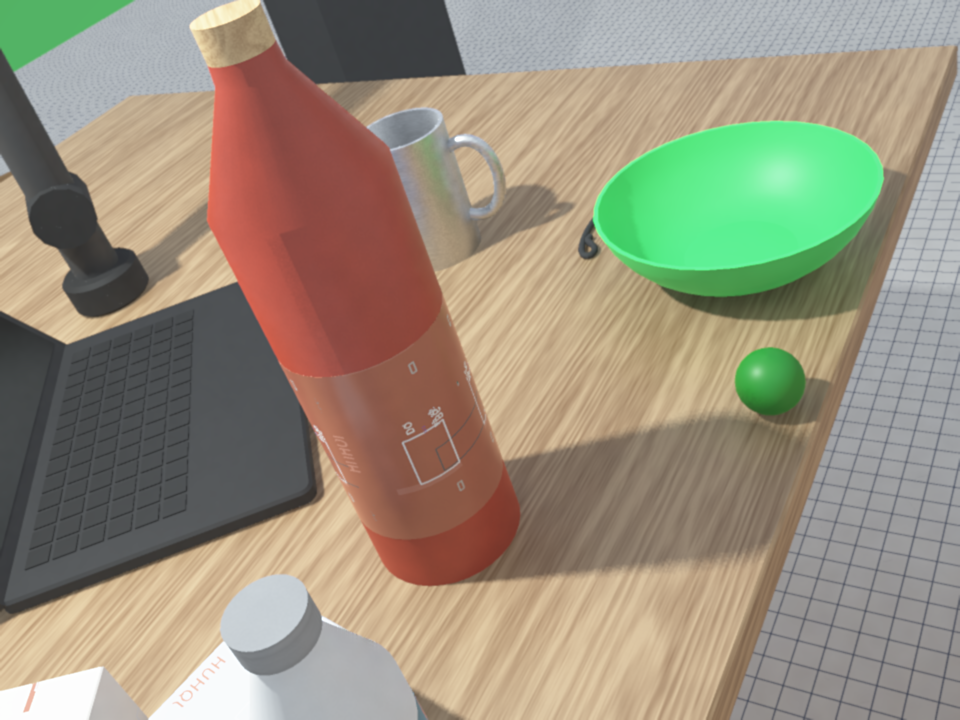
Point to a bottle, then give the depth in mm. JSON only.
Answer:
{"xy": [351, 307], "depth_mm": 424}

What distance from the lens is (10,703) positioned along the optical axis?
46.4 centimetres

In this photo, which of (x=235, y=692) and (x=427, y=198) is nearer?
(x=235, y=692)

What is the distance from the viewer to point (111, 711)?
46.4cm

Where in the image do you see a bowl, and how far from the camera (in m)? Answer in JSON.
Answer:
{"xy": [739, 206], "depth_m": 0.738}

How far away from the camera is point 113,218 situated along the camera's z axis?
1093mm

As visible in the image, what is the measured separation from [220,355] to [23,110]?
0.908ft

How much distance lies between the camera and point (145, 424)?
2.363 feet

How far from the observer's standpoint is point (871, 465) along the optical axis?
1.455 meters

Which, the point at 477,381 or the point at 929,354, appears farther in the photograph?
the point at 929,354

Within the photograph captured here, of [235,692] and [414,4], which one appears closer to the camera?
[235,692]

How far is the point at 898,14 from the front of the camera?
265.1 centimetres

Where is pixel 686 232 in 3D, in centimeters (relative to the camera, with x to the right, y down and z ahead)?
(15.8, -9.7, 73.4)

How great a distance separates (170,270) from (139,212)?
0.179 meters

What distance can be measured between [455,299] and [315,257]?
0.358 m

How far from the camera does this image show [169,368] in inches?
30.55

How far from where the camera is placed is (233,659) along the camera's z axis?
1.451 feet

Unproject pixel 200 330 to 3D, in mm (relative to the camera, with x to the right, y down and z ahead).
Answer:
(-236, -25, 810)

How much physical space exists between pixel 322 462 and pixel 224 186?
28.1 cm
